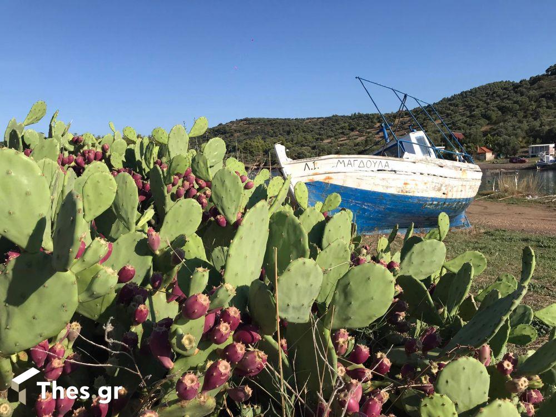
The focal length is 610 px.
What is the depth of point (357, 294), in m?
1.552
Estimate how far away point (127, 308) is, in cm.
154.6
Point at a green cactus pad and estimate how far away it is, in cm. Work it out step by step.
Pixel: (247, 252)
Opposite edges: (234, 304), (261, 201)
Span in the image = sqrt((261 - 234)**2 + (304 - 201)**2) = 106 px
Real span ~ 27.8 cm
Distance = focal length * real span / span in the image = 610 * 27.8 / 106 = 160.0 cm
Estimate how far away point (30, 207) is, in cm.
144.3
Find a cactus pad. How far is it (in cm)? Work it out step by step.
Pixel: (361, 296)
Opposite edges: (332, 328), (387, 269)
Span in the image = sqrt((387 - 332)**2 + (328 - 269)**2) = 81 px
Real span ~ 20.6 cm
Distance = focal length * real span / span in the image = 610 * 20.6 / 81 = 155.1 cm
